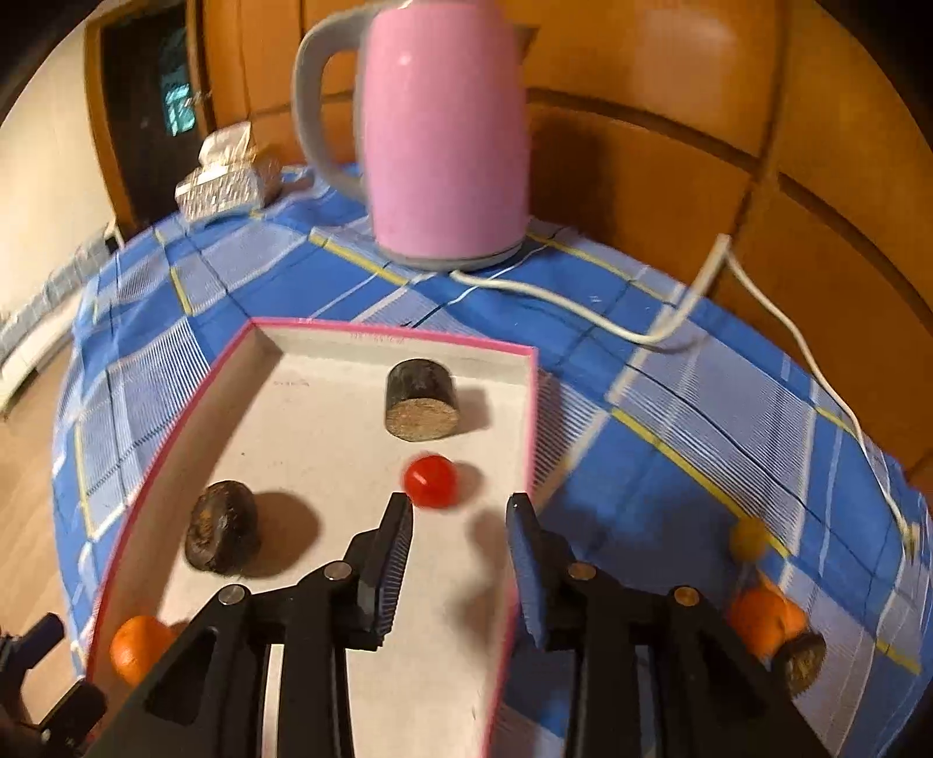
Vertical direction of the pink kettle from the dark cut cylinder in the frame: up
Looking at the image, the pink-rimmed tray seen at (372, 337) is positioned relative to the pink kettle in this vertical direction: down.
